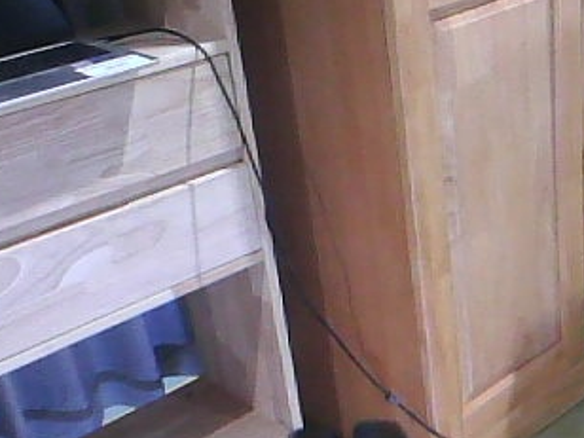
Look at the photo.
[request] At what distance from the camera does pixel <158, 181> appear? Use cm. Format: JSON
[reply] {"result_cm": 124.2}
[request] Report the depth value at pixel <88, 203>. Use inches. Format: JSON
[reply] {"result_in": 46.8}
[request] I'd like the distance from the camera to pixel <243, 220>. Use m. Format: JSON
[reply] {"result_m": 1.330}
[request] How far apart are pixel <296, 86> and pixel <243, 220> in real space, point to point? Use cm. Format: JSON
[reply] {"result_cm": 22.1}
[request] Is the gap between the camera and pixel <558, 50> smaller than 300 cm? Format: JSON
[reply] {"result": true}
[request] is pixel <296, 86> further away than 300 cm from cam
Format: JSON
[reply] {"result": false}
